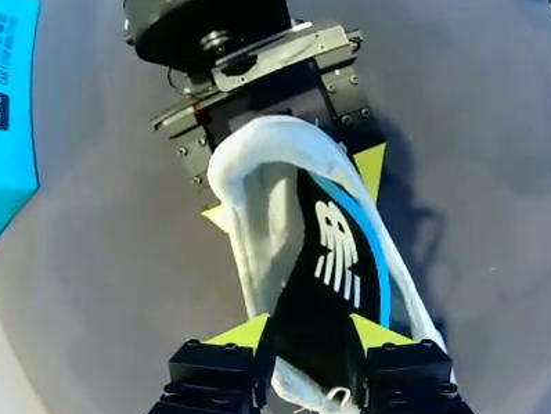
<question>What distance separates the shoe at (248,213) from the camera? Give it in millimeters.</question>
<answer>approx. 138 millimeters</answer>
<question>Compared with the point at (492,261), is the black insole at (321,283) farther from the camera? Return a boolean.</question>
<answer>false</answer>
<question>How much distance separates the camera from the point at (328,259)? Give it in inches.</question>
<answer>approx. 5.6 inches</answer>
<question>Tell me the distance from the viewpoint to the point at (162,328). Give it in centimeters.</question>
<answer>approx. 25.0 centimeters</answer>
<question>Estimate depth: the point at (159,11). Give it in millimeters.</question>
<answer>approx. 81 millimeters</answer>
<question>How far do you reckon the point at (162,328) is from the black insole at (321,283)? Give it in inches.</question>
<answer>approx. 7.5 inches</answer>
